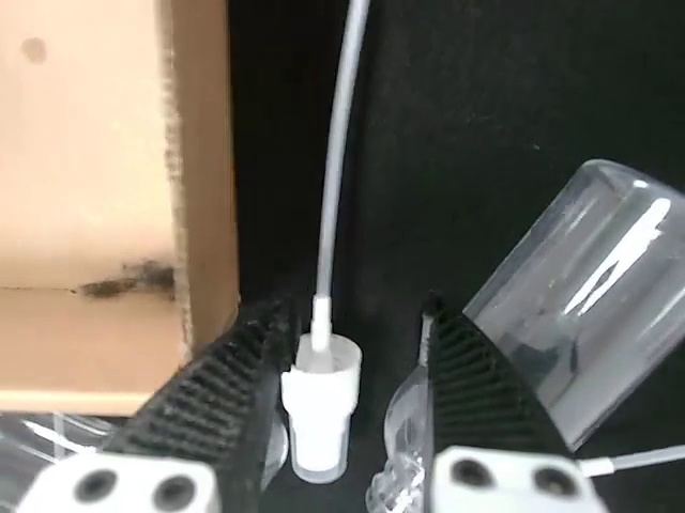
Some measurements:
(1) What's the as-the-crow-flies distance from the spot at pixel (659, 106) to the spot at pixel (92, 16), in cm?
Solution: Roughly 15.0 cm in a straight line.
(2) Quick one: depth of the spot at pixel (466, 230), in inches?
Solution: 5.5 in, roughly.
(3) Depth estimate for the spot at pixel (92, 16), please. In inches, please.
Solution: It's 5.0 in away.
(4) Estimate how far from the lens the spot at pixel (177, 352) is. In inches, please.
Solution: I'd estimate 4.5 in.
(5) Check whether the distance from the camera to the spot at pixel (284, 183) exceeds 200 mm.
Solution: no
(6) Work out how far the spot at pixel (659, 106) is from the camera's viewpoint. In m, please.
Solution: That's 0.127 m.
